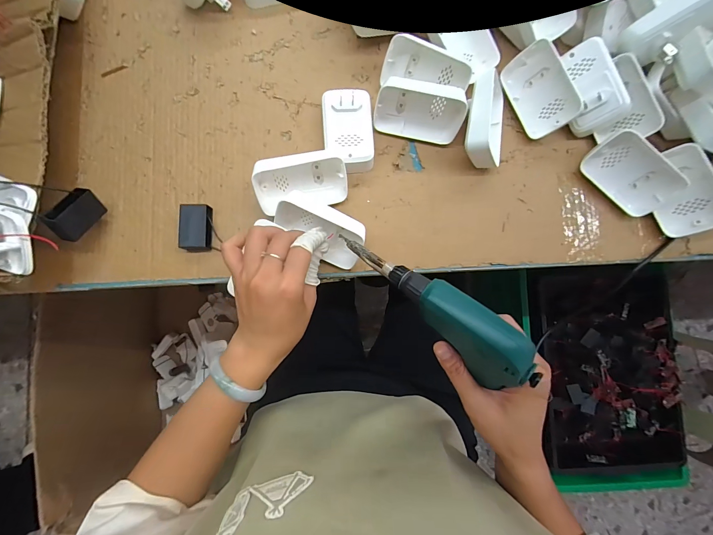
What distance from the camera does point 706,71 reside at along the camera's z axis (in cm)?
30.5

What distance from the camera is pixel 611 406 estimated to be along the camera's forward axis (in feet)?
2.52

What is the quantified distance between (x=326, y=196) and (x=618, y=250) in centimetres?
35.5

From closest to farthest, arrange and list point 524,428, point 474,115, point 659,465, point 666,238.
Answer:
point 524,428 < point 474,115 < point 666,238 < point 659,465

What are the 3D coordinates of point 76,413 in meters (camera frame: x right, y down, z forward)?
(-0.695, 0.363, 0.758)

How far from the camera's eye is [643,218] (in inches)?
14.44

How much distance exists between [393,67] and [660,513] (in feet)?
5.62

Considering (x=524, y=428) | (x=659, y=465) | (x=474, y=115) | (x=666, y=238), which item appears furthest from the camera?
(x=659, y=465)

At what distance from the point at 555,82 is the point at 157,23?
479 mm

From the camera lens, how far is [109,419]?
846mm

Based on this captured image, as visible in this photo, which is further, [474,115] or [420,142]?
[420,142]

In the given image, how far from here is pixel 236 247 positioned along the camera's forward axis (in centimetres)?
28.2

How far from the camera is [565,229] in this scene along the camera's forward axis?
14.37 inches

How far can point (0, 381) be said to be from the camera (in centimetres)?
101.5

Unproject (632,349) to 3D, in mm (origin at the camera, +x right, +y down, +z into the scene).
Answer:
(662, 196, 733)

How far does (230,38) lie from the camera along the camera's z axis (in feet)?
1.22

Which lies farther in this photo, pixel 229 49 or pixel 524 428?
pixel 229 49

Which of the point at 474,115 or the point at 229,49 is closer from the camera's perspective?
the point at 474,115

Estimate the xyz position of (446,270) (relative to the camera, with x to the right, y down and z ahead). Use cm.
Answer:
(10.6, 0.4, 35.7)

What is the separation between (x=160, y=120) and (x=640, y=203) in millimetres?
572

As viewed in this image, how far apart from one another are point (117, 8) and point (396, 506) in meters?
0.59

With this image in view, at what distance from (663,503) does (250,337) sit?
1.66 metres

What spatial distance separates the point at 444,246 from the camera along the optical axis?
361 mm
